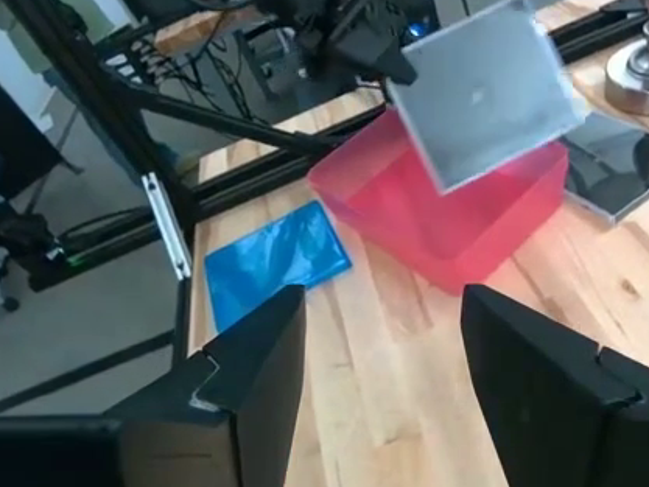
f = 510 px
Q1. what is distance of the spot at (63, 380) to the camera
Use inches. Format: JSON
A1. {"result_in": 77.6}

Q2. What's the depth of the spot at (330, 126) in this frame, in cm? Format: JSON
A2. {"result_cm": 78.0}

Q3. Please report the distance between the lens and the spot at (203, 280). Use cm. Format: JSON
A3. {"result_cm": 67.5}

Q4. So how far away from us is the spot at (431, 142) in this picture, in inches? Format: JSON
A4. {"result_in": 16.7}

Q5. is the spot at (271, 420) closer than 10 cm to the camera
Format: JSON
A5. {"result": true}

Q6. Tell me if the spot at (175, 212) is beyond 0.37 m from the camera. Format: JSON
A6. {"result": true}

